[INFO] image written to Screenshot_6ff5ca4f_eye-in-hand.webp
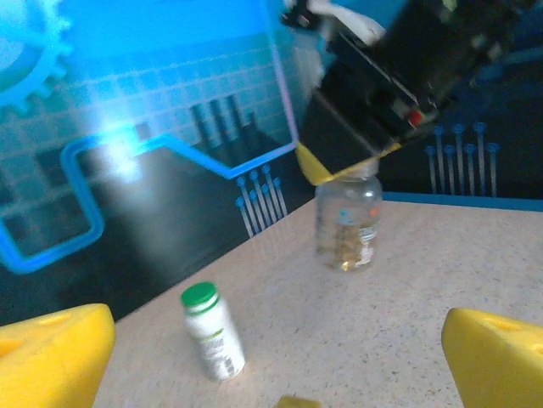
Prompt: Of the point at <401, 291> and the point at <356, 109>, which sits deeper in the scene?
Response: The point at <401, 291>

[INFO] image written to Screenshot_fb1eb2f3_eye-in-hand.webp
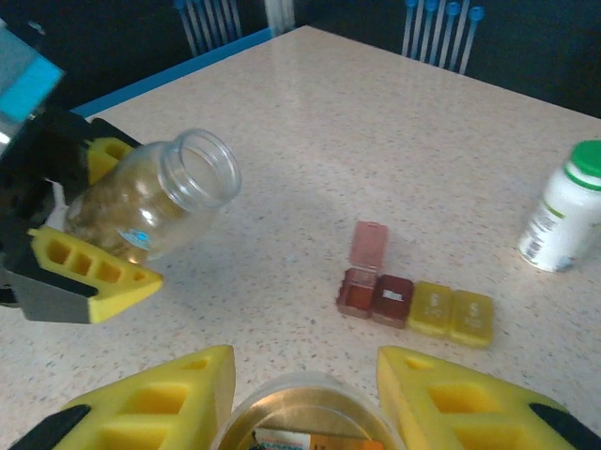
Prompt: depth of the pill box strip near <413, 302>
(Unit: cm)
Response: 28.3 centimeters

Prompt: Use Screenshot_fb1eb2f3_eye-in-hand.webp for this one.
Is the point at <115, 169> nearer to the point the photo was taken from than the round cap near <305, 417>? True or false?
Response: False

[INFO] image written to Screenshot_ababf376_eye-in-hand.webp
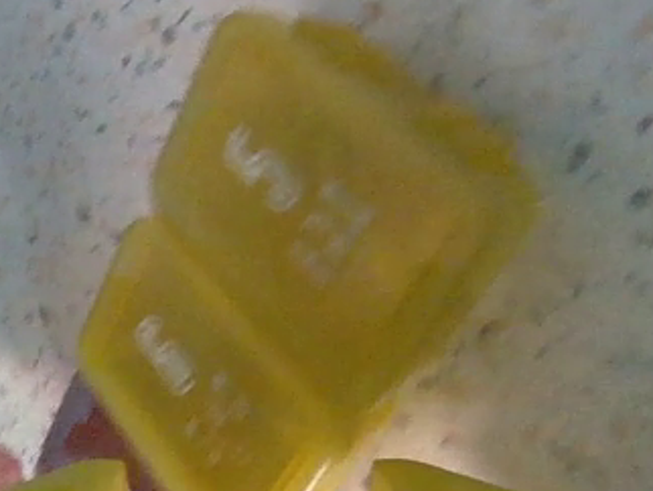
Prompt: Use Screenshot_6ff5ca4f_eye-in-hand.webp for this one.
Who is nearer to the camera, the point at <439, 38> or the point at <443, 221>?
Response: The point at <439, 38>

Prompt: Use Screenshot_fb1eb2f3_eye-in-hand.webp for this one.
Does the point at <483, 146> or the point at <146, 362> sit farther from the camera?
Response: The point at <483, 146>

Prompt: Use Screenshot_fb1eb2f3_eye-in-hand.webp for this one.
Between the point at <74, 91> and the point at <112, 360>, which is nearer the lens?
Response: The point at <112, 360>

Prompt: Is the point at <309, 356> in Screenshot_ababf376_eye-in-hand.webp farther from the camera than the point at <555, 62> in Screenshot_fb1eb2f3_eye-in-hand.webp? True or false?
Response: False

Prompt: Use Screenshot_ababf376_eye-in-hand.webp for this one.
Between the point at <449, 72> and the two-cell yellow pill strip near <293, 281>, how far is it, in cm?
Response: 3.4 centimeters

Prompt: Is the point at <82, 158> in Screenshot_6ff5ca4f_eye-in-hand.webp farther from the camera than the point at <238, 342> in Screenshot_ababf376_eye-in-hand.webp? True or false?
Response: True

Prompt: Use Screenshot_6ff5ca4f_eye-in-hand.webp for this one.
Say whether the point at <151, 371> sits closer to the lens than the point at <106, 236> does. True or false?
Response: True

